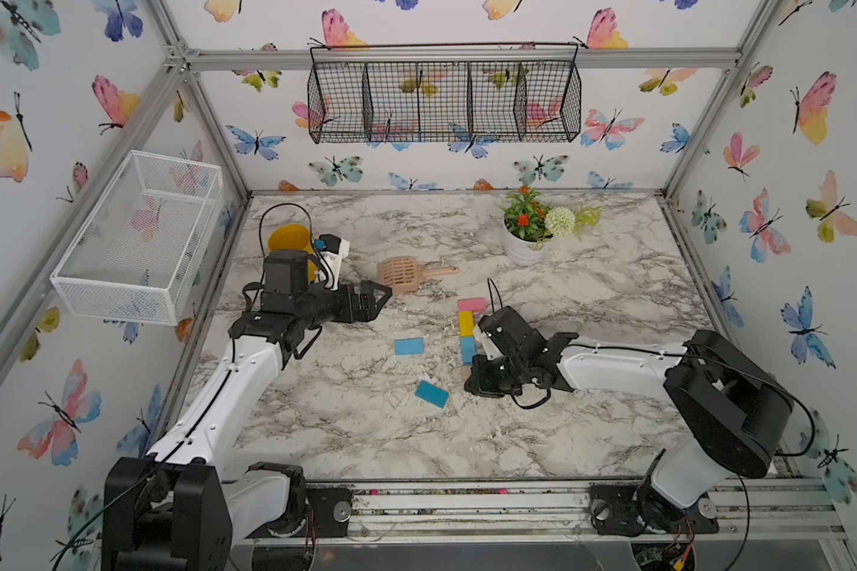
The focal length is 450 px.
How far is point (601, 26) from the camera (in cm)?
92.8
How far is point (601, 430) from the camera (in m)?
0.85
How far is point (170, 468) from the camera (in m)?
0.42
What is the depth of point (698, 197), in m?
1.16
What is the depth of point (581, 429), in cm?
84.6
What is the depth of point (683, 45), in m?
0.94
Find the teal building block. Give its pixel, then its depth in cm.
(439, 397), 88.0 cm
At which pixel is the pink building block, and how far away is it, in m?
(465, 305), 1.023 m
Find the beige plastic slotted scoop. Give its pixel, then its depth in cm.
(400, 274), 104.7 cm
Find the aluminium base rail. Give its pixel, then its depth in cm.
(400, 510), 76.7 cm
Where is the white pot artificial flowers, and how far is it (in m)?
(530, 225), 0.970 m
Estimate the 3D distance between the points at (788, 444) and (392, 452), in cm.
75.9
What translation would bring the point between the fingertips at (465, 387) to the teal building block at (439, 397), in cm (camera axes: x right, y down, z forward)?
-5.1, 2.0, 0.4
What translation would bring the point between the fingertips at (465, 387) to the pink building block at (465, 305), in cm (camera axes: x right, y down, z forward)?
1.0, -13.7, 14.7
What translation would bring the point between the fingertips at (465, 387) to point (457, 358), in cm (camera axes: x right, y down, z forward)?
-1.2, -4.3, 5.6
